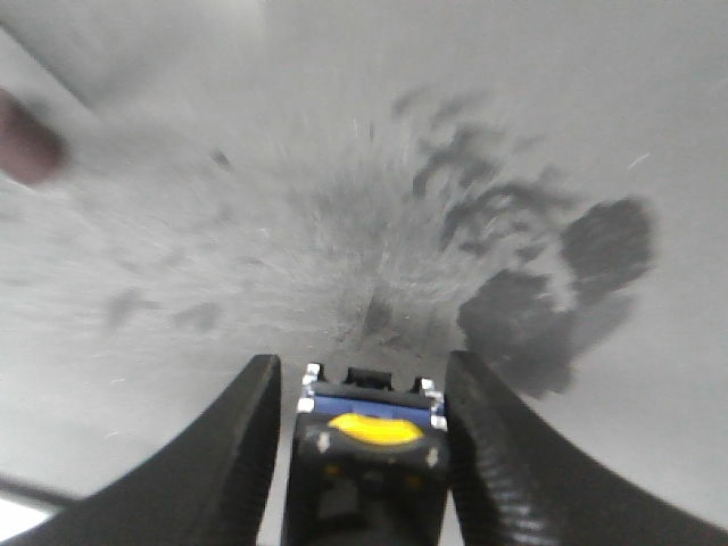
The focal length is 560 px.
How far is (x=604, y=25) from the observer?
11.50 inches

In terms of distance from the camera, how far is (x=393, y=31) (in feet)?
0.98

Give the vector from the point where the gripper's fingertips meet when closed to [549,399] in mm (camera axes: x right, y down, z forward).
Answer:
(78, 29, 112)

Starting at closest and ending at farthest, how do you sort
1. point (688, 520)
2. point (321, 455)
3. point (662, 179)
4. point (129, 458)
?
point (688, 520) < point (321, 455) < point (129, 458) < point (662, 179)

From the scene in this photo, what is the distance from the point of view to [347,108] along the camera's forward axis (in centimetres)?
28.4

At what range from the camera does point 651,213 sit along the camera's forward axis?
25.6 cm

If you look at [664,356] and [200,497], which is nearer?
[200,497]

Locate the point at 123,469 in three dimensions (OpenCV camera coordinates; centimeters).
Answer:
(-9.6, 8.7, 23.3)

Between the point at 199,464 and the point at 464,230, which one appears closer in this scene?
the point at 199,464

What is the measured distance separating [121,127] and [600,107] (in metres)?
0.24

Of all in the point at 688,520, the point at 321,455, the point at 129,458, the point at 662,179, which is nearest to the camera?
the point at 688,520

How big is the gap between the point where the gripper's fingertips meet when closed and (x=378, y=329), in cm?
12.5

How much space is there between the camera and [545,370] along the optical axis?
0.775 ft

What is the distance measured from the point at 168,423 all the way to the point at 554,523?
0.20 meters

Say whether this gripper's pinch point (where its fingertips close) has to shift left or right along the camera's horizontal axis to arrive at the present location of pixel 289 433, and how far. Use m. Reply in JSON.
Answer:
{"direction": "left", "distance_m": 0.029}

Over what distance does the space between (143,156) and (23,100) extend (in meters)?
0.07

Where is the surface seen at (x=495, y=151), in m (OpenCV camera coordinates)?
(0.066, -0.050, 0.272)

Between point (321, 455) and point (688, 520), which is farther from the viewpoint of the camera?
point (321, 455)

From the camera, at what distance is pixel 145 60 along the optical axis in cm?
30.0

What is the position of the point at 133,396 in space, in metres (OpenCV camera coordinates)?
(-0.095, 0.060, 0.242)

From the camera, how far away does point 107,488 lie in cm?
7.2

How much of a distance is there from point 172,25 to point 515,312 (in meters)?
0.23

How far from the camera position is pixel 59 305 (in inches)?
10.12

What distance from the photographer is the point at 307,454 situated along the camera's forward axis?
0.09 m

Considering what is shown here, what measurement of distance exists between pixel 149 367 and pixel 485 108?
19.8 cm

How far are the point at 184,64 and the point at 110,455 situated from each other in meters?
0.19

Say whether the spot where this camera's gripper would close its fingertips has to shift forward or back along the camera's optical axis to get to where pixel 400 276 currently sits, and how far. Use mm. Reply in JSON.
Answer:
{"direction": "forward", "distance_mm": 133}
